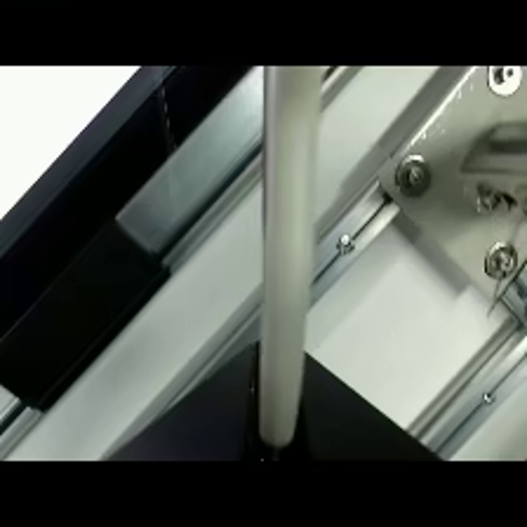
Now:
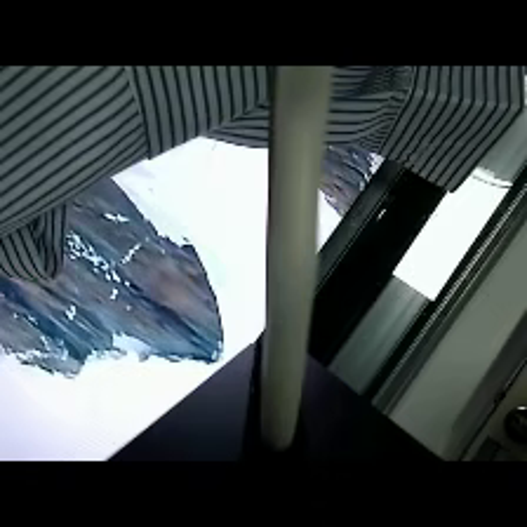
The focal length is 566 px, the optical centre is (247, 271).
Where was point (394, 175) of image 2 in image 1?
out of view
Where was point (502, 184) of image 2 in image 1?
out of view
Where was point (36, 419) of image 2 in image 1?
out of view
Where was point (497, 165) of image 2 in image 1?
out of view
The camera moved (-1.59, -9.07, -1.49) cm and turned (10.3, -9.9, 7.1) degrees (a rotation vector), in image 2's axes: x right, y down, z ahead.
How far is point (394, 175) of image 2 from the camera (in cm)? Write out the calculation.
Match in image 1: out of view, so can't triangulate
Estimated depth ≈ 34.4 cm
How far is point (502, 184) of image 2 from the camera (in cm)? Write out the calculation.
Match in image 1: out of view, so can't triangulate
Estimated depth ≈ 34.6 cm
